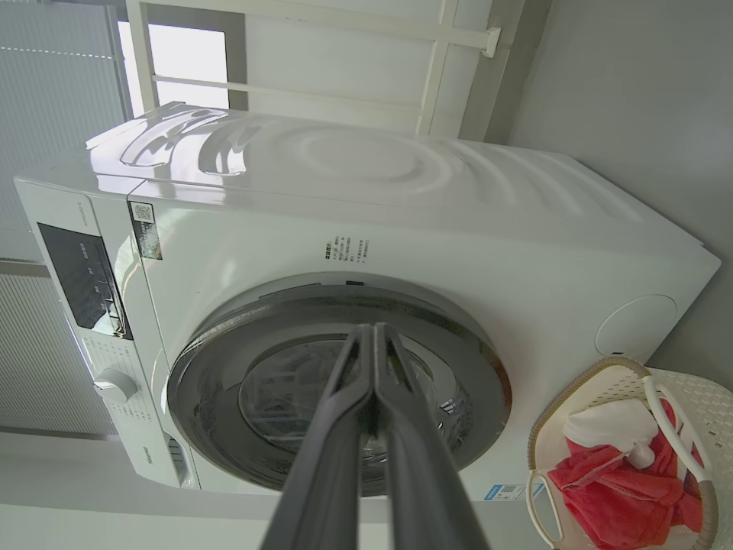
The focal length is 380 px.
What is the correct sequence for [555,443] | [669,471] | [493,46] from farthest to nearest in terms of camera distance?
[493,46]
[555,443]
[669,471]

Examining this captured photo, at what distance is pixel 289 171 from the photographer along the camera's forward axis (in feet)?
1.487

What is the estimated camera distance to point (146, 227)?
15.38 inches

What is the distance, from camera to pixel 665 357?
526mm

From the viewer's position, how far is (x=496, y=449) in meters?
0.624

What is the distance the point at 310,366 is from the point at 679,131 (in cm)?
61.8

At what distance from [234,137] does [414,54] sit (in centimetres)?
77.9

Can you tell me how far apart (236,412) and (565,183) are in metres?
0.576

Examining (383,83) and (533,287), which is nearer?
(533,287)

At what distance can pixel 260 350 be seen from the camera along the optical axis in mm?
460

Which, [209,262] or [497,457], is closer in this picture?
[209,262]

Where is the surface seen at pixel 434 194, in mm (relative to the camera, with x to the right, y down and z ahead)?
(81, -96, 447)

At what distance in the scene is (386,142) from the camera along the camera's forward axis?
0.577 metres

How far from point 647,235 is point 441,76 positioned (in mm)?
872

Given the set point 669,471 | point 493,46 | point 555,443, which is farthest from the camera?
point 493,46

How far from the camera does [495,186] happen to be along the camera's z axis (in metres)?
0.488

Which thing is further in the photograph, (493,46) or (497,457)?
(493,46)

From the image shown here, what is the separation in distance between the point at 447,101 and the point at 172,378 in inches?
42.86

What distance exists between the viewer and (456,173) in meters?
0.510

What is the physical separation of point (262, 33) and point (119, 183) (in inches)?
34.57

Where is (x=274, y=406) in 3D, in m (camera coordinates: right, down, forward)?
(-0.138, 0.197, 0.558)

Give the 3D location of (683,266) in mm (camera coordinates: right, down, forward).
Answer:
(356, -10, 417)

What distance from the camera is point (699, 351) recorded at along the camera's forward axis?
47.6cm
